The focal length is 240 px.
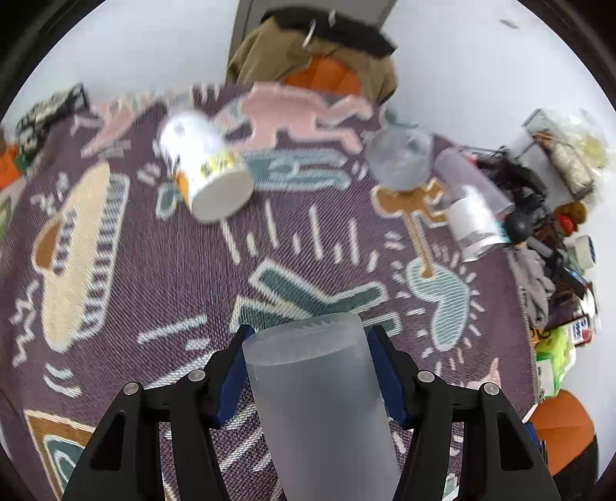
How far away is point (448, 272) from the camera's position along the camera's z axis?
0.270m

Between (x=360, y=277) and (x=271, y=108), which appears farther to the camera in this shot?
(x=271, y=108)

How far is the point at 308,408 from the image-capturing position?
7.2cm

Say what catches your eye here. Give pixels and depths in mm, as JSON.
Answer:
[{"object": "cup", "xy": [319, 404], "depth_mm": 72}]

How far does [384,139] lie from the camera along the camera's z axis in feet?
0.845

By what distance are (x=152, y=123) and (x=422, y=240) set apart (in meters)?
0.398

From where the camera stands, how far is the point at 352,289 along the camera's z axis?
22.2cm

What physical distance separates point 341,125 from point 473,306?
0.334m

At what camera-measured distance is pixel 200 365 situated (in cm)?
15.8

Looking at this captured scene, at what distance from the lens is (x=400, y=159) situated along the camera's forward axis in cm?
26.4

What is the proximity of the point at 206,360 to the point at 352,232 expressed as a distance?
188 millimetres

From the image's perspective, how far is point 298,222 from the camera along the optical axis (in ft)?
0.772

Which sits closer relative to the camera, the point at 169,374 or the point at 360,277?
the point at 169,374

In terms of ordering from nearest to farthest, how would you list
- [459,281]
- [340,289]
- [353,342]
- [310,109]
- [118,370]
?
[353,342] → [118,370] → [340,289] → [459,281] → [310,109]

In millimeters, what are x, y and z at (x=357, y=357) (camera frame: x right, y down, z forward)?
(19, 36, 89)

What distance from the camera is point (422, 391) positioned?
67 mm

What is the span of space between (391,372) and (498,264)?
0.378 metres

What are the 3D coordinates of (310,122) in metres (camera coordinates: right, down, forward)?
(0.000, -0.218, 0.310)
